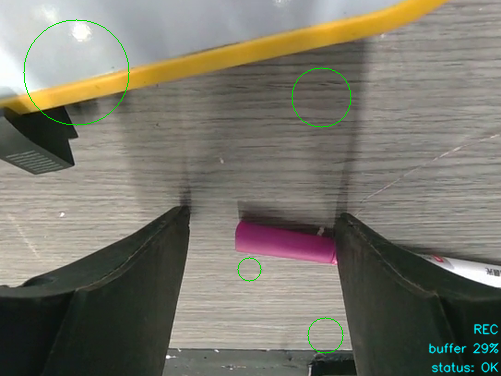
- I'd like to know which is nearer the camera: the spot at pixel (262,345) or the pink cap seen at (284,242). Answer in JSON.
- {"estimate": "pink cap seen at (284,242)"}
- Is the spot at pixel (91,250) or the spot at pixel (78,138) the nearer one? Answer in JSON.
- {"estimate": "spot at pixel (78,138)"}
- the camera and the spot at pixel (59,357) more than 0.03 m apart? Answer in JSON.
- {"estimate": true}
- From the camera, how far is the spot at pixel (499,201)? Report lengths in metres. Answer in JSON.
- {"estimate_m": 0.140}
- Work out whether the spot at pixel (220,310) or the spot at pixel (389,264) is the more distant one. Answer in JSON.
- {"estimate": "spot at pixel (220,310)"}
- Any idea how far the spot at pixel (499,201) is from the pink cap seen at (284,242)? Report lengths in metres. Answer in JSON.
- {"estimate_m": 0.089}
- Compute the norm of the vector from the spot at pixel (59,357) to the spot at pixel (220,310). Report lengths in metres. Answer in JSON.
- {"estimate_m": 0.138}
